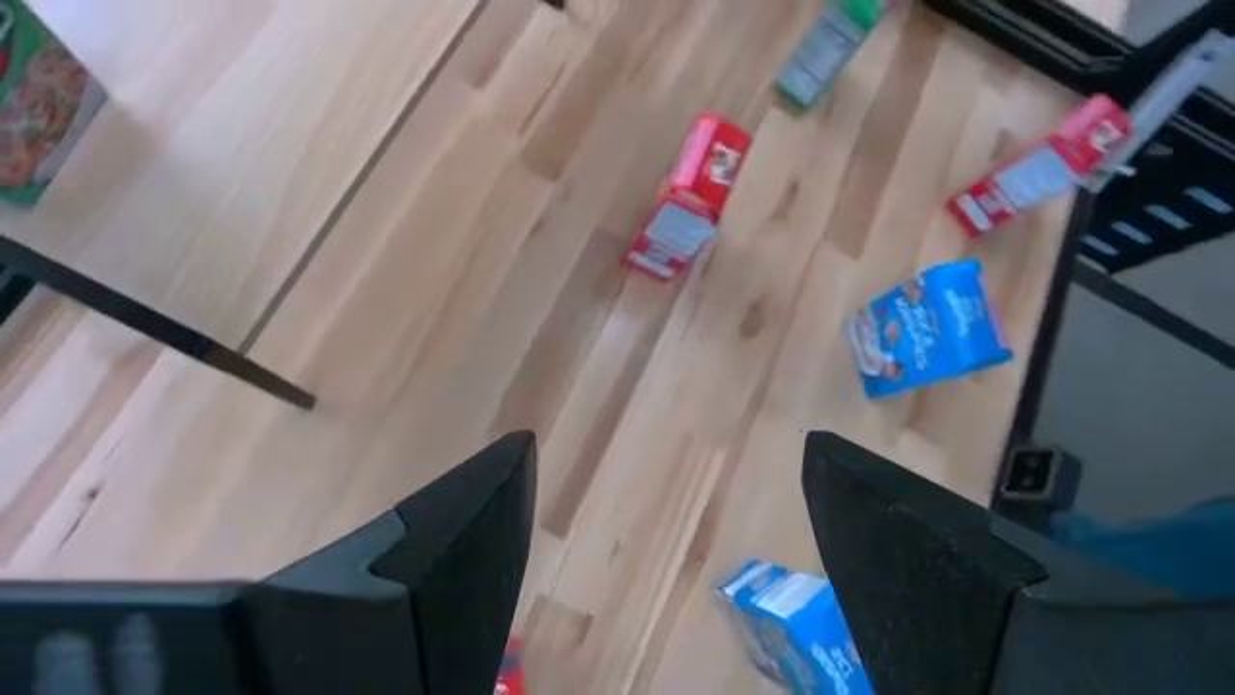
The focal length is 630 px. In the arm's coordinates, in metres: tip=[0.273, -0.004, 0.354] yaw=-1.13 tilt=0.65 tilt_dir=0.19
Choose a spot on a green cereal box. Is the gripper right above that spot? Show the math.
Green cereal box: at (53, 97)
Spot straight below the gripper: (544, 514)
Error right in the picture ≈ -0.248 m
Error up in the picture ≈ 0.183 m
Picture right, in the arm's axes = (cos(yaw), sin(yaw)) = (cos(-1.13), sin(-1.13)) = (0.427, -0.904)
Picture up, in the arm's axes = (-sin(yaw), cos(yaw)) = (0.904, 0.427)
Move = error right × picture right + error up × picture up = -0.248 × (0.427, -0.904) + 0.183 × (0.904, 0.427) = (0.060, 0.302) m
Target = tip + move = (0.273, -0.004) + (0.060, 0.302) = (0.333, 0.298) m
Distance to move = √(0.060² + 0.302²) = 0.308 m
Lined up (within 0.02 m)? 0.308 ≥ 0.02, so no
